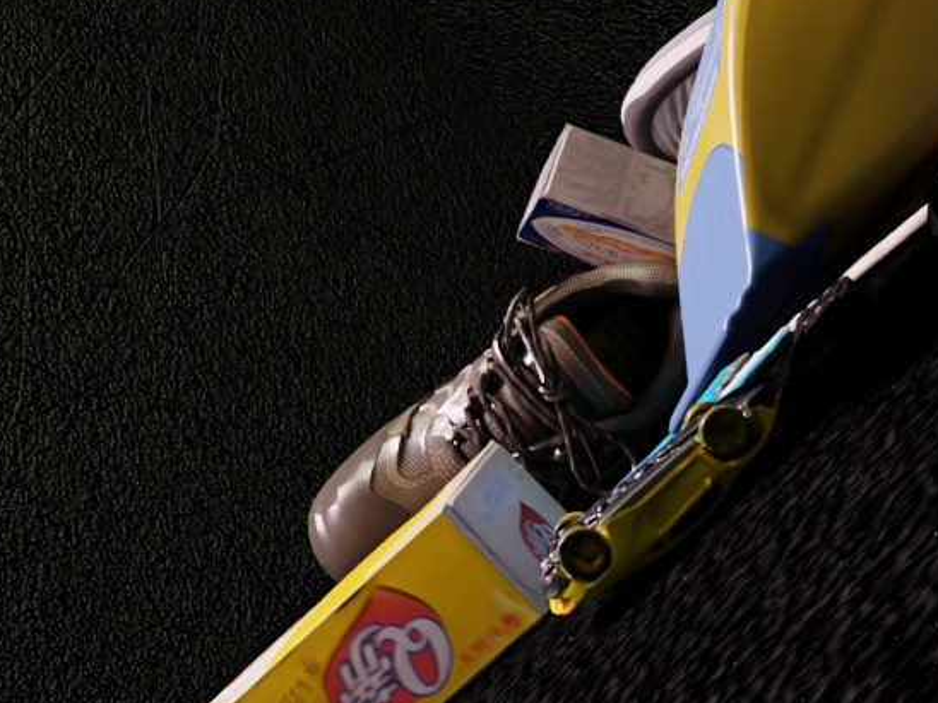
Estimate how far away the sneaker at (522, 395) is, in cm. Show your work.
Edge pixels: (338, 579), (670, 264)
Physical size across the line of sight ≈ 21.6 cm
Apparent size = √((670 - 338)² + (579 - 264)²) = 458 px
Focal length ≈ 1570 px
Depth = focal length × physical size / apparent size = 1570 × 21.6 / 458 = 74.0 cm
